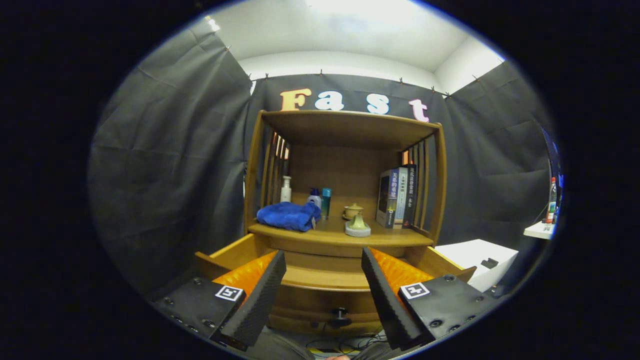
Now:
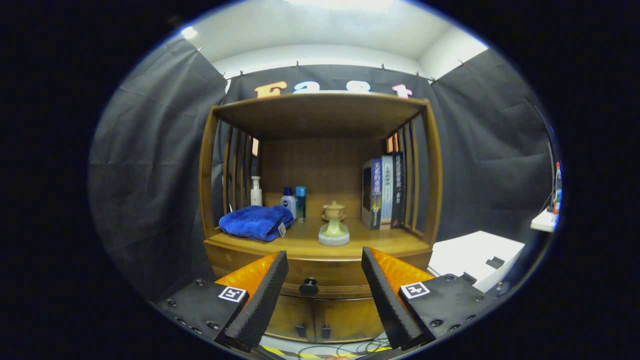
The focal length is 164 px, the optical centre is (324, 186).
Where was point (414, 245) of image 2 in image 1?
[422, 240]
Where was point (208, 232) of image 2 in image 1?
[248, 222]
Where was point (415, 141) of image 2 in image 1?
[427, 156]
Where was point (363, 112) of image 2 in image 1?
[388, 131]
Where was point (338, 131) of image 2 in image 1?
[363, 143]
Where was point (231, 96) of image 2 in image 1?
[256, 98]
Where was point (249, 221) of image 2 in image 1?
[287, 214]
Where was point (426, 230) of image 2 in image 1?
[431, 230]
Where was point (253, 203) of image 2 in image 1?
[283, 199]
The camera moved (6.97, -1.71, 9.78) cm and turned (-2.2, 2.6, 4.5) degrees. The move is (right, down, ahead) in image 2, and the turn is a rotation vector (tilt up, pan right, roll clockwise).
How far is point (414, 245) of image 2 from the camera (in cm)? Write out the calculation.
Same point in image 1: (422, 240)
Lens distortion: too large to triangulate
Depth by eye ~ 33.6 cm
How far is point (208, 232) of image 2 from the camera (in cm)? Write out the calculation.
Same point in image 1: (248, 222)
Lens distortion: too large to triangulate
Depth by eye ~ 34.4 cm
